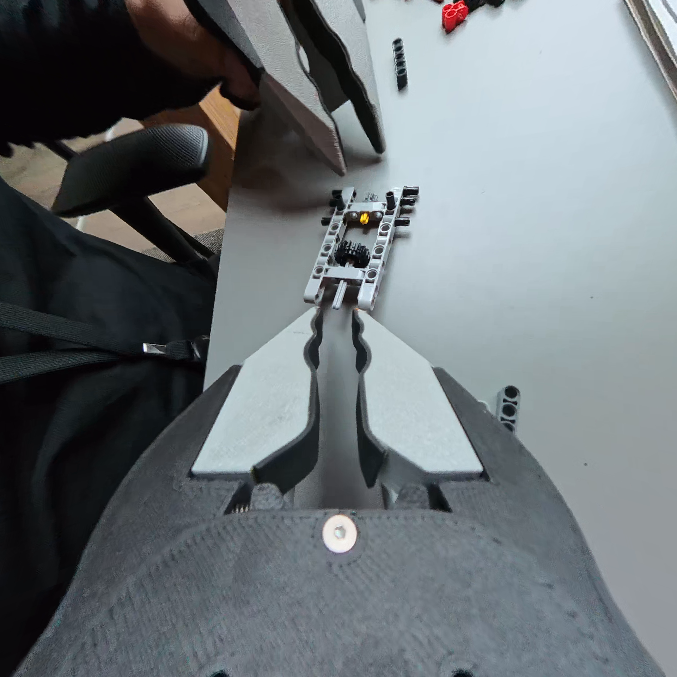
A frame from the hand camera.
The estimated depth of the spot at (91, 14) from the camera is 0.18 m.
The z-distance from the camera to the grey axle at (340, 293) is 0.16 m.
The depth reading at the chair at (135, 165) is 0.32 m.
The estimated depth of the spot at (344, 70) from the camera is 0.17 m.
